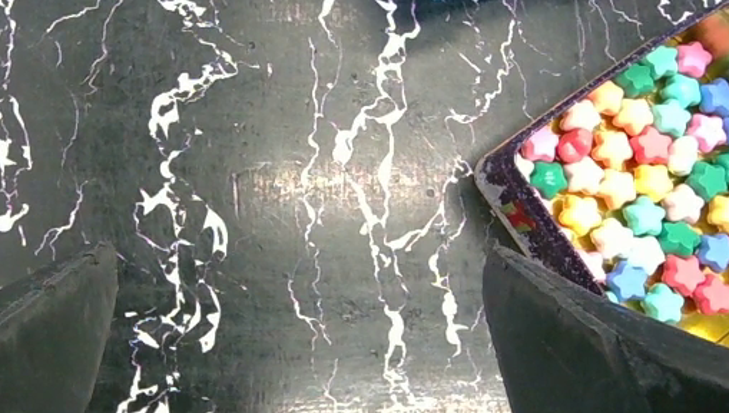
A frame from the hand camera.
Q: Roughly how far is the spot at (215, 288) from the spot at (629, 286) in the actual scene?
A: 9.2 inches
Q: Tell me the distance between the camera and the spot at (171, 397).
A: 13.0 inches
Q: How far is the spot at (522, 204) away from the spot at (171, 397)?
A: 8.5 inches
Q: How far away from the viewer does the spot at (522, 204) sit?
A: 13.3 inches
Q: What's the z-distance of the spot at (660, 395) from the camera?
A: 3.1 inches
